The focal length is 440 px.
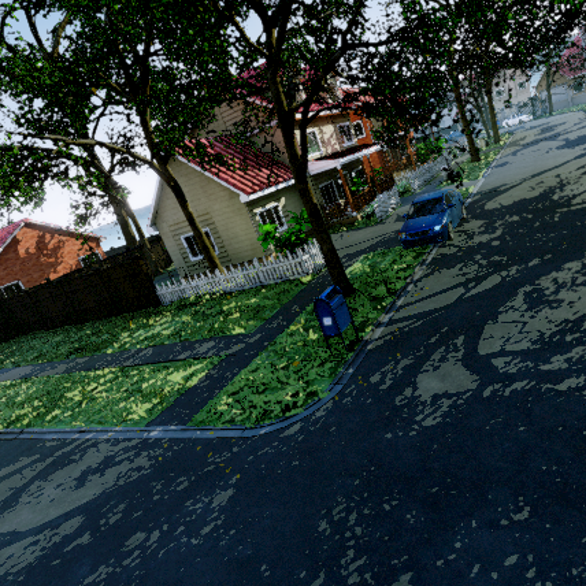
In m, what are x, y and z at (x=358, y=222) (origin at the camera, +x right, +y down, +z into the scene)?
(3.64, -3.83, 23.66)

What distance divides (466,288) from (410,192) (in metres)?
19.6

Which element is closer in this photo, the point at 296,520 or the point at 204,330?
the point at 296,520

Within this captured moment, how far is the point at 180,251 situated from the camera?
2406 centimetres

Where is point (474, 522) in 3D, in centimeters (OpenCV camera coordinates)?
(184, 232, 421)

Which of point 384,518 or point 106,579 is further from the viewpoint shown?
point 106,579

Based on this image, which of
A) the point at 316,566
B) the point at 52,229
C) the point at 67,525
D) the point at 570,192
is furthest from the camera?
the point at 52,229

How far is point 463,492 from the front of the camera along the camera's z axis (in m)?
4.60

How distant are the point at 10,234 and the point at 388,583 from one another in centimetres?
3934

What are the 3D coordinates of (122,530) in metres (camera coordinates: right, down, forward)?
(-2.35, 3.35, 6.47)

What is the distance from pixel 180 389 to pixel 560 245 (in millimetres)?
9939

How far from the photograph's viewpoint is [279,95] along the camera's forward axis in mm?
10839

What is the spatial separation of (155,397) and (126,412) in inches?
26.3

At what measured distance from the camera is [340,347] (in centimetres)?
943

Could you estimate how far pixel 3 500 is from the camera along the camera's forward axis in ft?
29.0

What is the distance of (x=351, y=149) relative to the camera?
26.9m

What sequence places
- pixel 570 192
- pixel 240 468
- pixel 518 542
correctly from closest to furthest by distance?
pixel 518 542 → pixel 240 468 → pixel 570 192

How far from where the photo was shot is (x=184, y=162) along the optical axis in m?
21.6

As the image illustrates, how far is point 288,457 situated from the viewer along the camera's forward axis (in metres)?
6.50

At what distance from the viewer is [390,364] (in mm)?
7924

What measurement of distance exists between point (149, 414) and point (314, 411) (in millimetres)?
4361

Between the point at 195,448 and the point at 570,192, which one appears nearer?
the point at 195,448

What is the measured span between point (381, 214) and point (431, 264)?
10147 millimetres
